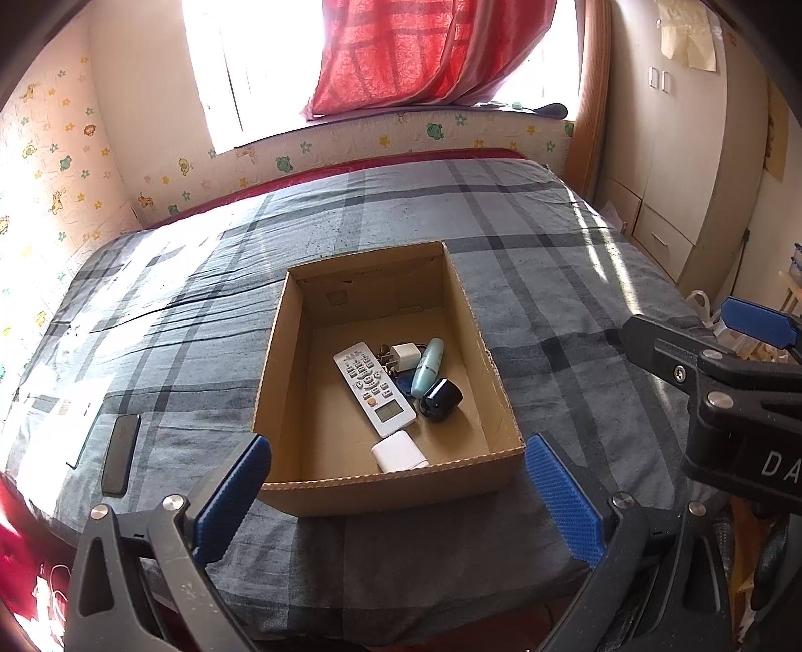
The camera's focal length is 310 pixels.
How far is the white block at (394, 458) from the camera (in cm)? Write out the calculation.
Actual size ≈ 4.4 cm
Opposite edges: (379, 468), (416, 446)
Size in the image = √((416 - 379)² + (468 - 446)²) = 43 px
Distance from the camera = focal length · actual size / size in the image = 310 · 4.4 / 43 = 31.7 cm
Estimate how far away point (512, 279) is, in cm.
50.0
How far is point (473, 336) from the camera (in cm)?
31.7
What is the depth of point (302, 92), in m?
1.063
